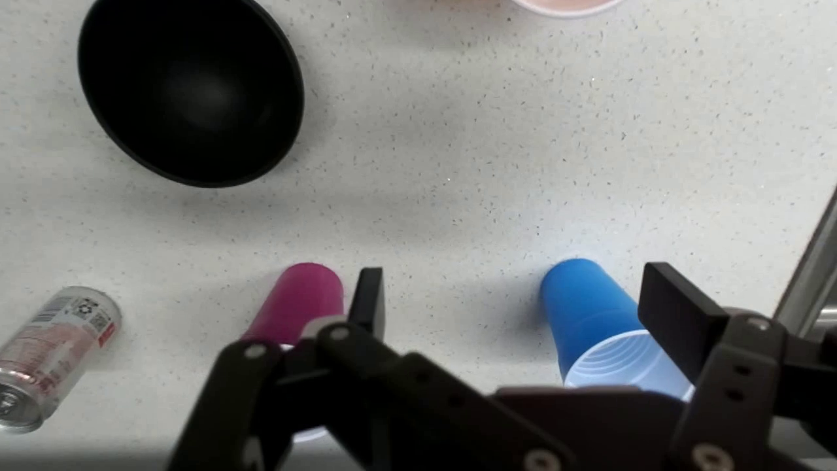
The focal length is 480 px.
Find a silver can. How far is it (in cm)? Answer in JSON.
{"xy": [55, 346], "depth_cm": 35.3}
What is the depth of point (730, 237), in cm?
41.1
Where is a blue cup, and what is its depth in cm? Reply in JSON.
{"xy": [581, 307], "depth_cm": 35.0}
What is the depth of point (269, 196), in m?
0.37
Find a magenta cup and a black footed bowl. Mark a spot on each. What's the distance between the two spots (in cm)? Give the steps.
Magenta cup: pixel (304, 294), depth ≈ 35.7 cm
Black footed bowl: pixel (196, 91), depth ≈ 32.0 cm
Gap in the image plane ≈ 15.5 cm
Depth gap = 35.7 - 32.0 = 3.7 cm
Total distance = √(gap in the image plane² + depth gap²) = √(15.5² + 3.7²) = 15.9 cm
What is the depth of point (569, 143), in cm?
36.3
